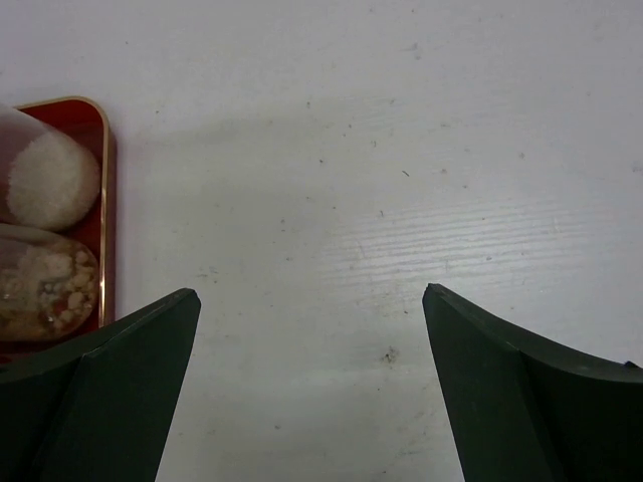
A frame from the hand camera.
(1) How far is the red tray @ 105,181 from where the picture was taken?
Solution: From the lens, the red tray @ 105,181 is about 23.5 cm away.
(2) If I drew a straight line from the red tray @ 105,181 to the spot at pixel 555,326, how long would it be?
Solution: From the red tray @ 105,181 to the spot at pixel 555,326 it is 26.6 cm.
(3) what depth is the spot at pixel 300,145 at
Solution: From the viewpoint of this photo, the spot at pixel 300,145 is 24.6 cm away.
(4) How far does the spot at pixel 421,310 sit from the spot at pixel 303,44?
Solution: The spot at pixel 303,44 and the spot at pixel 421,310 are 18.8 cm apart.
